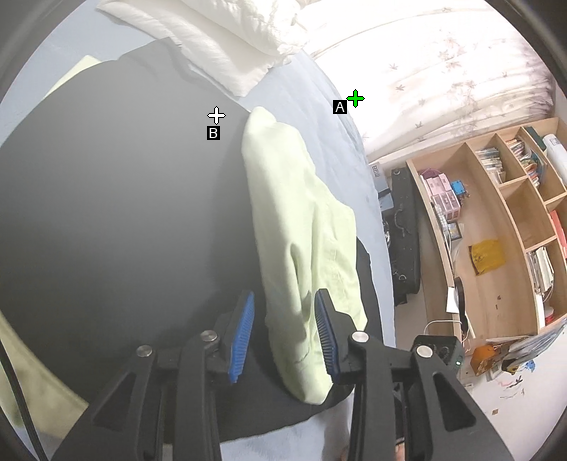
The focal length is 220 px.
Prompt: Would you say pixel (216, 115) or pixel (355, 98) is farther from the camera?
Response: pixel (355, 98)

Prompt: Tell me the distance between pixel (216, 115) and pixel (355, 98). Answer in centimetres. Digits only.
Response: 131.0

